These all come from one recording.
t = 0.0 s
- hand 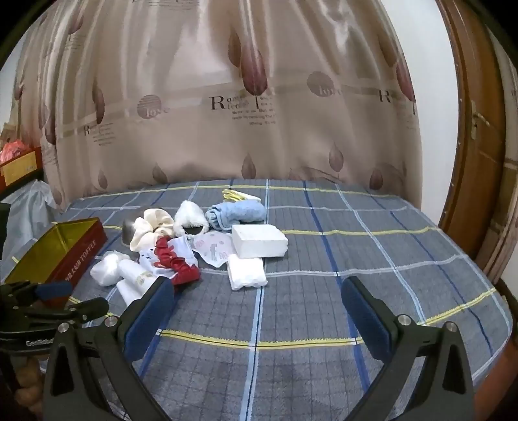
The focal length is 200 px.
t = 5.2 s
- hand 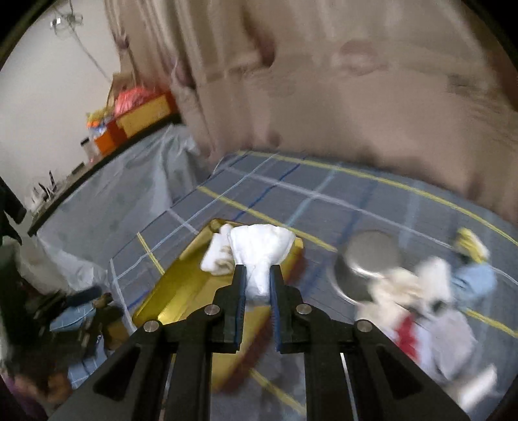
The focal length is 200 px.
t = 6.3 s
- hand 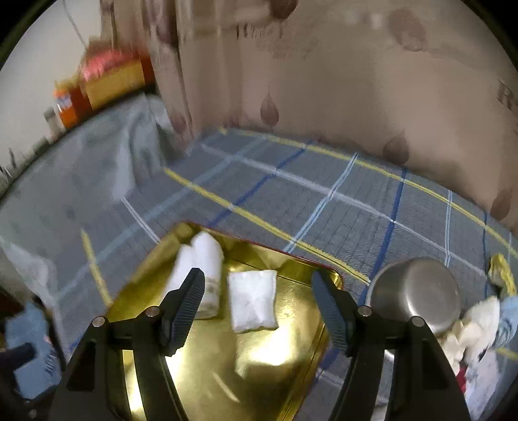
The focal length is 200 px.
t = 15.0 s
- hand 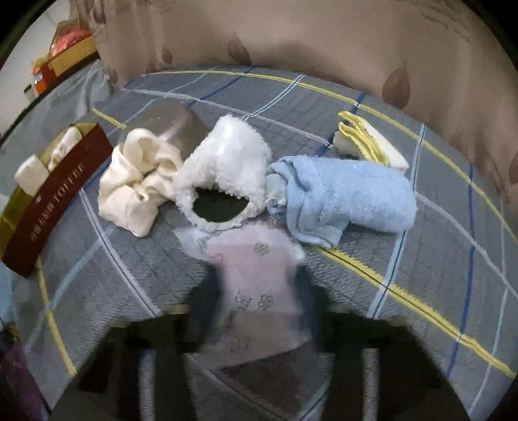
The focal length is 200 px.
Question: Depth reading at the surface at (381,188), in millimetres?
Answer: 109 mm

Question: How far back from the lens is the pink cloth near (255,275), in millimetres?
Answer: 115 mm

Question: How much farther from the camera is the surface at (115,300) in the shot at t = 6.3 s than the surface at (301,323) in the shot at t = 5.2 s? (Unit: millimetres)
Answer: 65 mm

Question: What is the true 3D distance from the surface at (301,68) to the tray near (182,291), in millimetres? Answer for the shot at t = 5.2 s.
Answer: 490 mm

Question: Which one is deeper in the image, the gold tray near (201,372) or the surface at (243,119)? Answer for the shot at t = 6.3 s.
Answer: The surface at (243,119)

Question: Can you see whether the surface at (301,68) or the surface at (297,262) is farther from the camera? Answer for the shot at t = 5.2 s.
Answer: The surface at (301,68)

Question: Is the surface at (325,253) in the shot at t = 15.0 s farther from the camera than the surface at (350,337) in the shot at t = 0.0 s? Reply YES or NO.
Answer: NO

